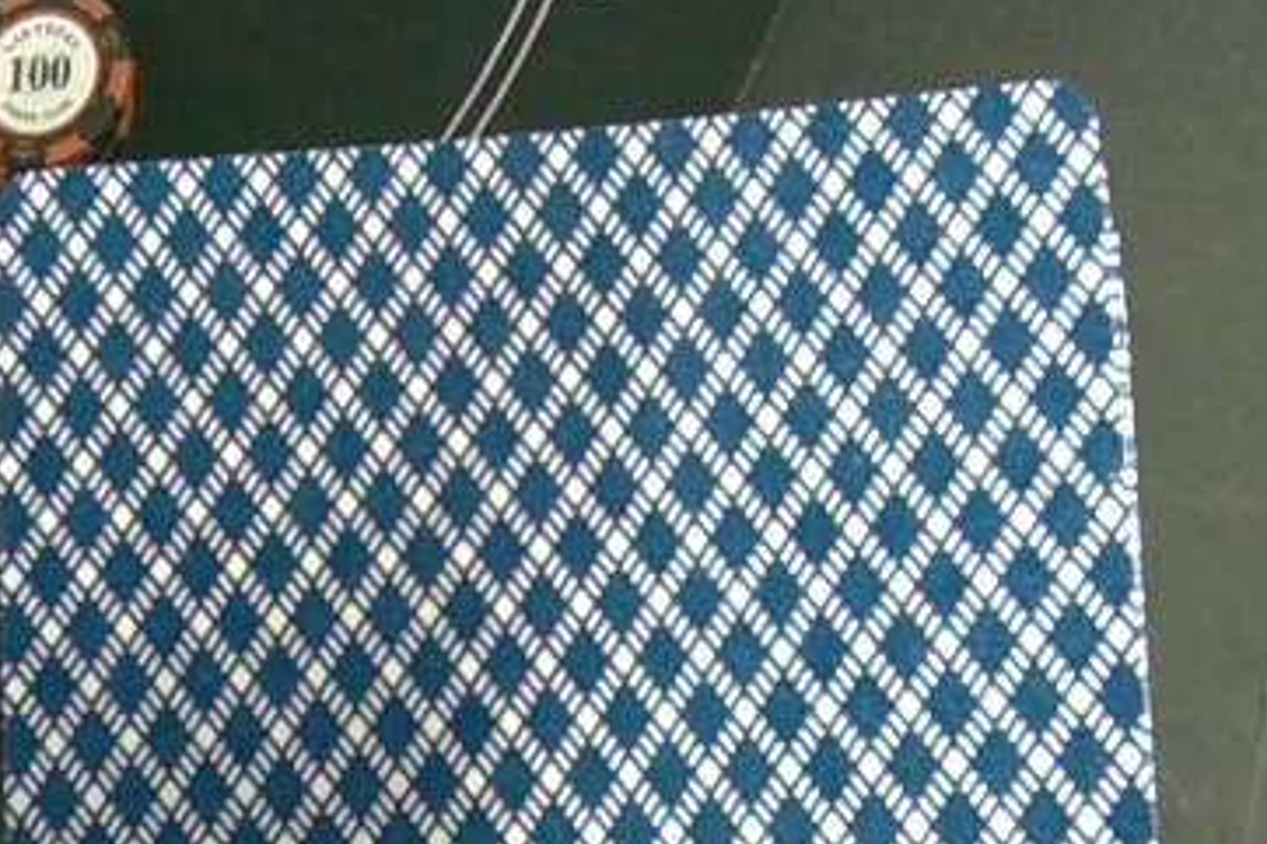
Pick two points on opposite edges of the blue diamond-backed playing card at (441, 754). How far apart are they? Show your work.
Real span ≈ 6.1 cm
Edge pixels: (9, 769), (1146, 731)
Apparent span = √((1146 - 9)² + (769 - 731)²) = 1138 px
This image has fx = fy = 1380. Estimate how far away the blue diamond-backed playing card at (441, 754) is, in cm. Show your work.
Distance from the camera = focal length · real span / apparent span = 1380 · 6.1 / 1138 = 7.4 cm
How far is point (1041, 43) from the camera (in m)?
0.267
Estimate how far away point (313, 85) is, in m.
0.289
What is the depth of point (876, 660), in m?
0.071
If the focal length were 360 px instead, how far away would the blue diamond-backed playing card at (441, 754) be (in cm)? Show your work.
Distance from the camera = focal length · real span / apparent span = 360 · 6.1 / 1138 = 1.9 cm
